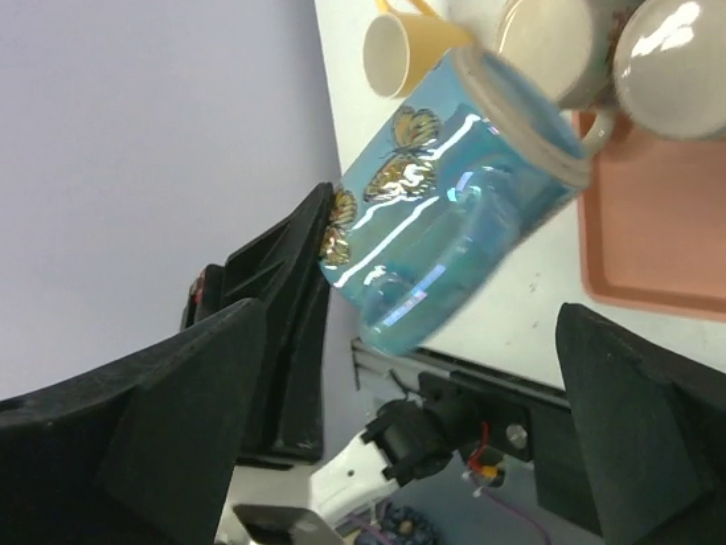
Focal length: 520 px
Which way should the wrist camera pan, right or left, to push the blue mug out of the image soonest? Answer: left
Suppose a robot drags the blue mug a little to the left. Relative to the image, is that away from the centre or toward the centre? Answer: toward the centre
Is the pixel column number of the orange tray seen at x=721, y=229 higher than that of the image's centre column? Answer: yes
